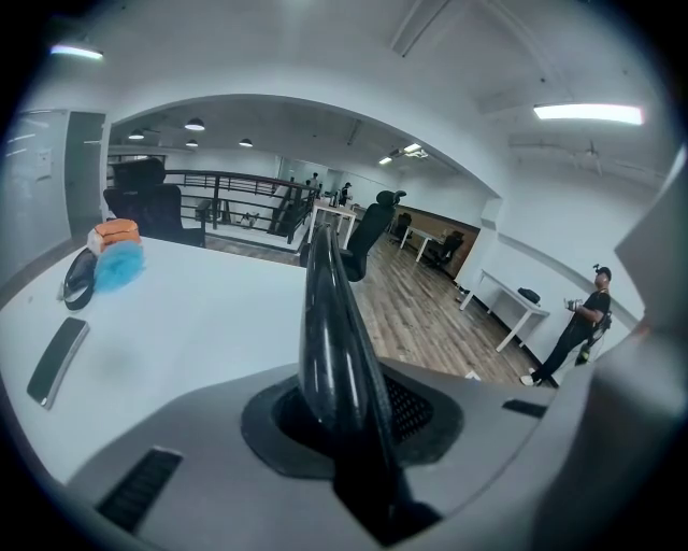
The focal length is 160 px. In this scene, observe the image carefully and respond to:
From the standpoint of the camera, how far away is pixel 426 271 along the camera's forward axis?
367.1 centimetres

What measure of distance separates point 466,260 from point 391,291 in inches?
92.07

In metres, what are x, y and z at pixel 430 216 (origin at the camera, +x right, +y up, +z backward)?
(2.718, 1.947, -4.736)

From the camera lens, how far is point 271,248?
7.828ft

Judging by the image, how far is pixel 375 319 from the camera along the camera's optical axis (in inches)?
64.13

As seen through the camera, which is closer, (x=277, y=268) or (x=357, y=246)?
(x=277, y=268)

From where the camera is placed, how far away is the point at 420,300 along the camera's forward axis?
2279 mm

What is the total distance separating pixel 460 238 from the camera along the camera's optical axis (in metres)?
3.375

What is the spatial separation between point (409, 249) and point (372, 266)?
3011mm

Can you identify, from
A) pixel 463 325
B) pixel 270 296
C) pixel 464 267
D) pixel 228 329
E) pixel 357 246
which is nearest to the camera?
pixel 228 329

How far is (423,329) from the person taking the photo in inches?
66.02

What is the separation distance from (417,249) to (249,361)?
18.153ft

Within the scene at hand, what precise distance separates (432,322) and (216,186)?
366.8 cm

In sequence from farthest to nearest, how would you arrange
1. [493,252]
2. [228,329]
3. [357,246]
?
[493,252]
[357,246]
[228,329]

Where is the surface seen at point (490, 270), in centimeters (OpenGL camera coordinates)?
(286.9, 12.8, -260.8)

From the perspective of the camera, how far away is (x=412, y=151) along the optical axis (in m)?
3.679

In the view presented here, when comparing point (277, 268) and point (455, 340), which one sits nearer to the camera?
point (277, 268)

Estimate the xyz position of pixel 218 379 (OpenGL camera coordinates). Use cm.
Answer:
(-18.0, -14.5, -17.2)

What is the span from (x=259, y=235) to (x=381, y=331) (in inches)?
97.06

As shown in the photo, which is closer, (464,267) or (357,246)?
(357,246)

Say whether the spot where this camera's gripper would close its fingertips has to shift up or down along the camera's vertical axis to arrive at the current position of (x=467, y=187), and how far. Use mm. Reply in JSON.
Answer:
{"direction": "up", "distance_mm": 2385}

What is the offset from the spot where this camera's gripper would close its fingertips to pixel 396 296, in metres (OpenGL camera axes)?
(0.684, -0.217, -2.083)

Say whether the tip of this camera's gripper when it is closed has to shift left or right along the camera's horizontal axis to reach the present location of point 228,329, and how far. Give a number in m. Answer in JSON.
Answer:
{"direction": "left", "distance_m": 0.216}

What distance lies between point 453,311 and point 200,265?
9.414 ft

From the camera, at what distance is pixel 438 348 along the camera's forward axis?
4.780 feet

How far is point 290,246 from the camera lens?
248.6cm

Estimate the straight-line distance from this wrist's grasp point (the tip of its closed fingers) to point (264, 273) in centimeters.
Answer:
39.5
